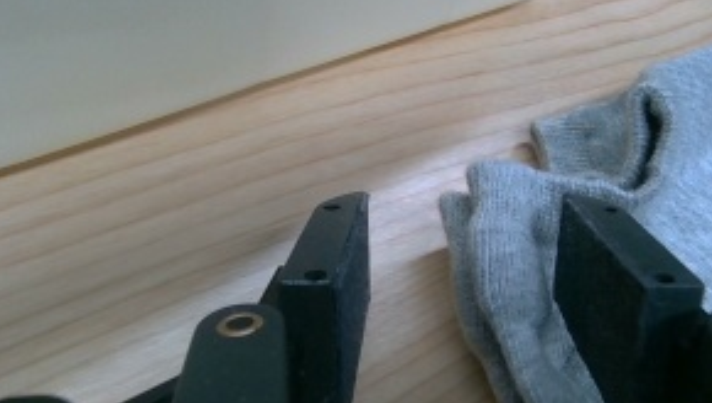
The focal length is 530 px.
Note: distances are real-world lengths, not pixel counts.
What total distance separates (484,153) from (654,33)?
94 mm

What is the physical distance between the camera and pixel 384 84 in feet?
0.472

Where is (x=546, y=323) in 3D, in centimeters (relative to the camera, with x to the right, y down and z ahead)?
(3.6, 2.3, 9.6)

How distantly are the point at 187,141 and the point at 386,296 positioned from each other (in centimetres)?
5.7

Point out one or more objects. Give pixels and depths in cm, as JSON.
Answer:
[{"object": "grey sock", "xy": [691, 180], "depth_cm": 12.9}]

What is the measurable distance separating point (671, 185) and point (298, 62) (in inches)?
3.80

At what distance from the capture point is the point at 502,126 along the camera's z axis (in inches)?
5.67

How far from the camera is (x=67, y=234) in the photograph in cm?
11.1

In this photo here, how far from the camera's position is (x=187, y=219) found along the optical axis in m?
0.116

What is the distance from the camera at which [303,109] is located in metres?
0.135

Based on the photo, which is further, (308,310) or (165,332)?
(165,332)

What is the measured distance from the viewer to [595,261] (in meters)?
0.079

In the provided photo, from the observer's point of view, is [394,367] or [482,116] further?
[482,116]

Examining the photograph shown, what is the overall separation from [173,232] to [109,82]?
31 millimetres

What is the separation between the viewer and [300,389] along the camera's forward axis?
7.2 centimetres

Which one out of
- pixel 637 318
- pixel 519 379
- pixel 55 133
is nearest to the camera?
pixel 637 318

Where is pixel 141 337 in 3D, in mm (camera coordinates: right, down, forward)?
(-40, 25, 103)

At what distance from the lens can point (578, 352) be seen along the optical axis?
85 millimetres
